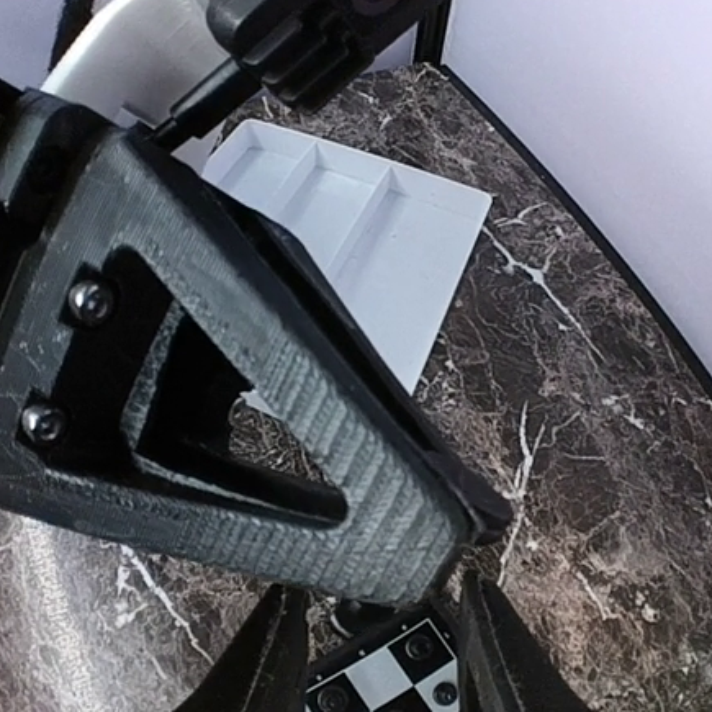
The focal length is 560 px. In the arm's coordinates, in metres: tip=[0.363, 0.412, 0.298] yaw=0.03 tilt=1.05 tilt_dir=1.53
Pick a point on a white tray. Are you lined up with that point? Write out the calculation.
White tray: pixel (387, 228)
Going straight down, the gripper lands at: (382, 605)
Gap right in the image ≈ 0.036 m
Gap up in the image ≈ 0.351 m
Image right, in the arm's axes = (cos(yaw), sin(yaw)) = (cos(0.03), sin(0.03)) = (1.000, 0.030)
Image up, in the arm's axes = (-sin(yaw), cos(yaw)) = (-0.030, 1.000)
Move = gap right × image right + gap up × image up = 0.036 × (1.000, 0.030) + 0.351 × (-0.030, 1.000) = (0.025, 0.352) m
Goal = tip + move = (0.363, 0.412) + (0.025, 0.352) = (0.388, 0.764) m
Distance to move = √(0.025² + 0.352²) = 0.353 m
Lined up (within 0.02 m)? 0.353 ≥ 0.02, so no
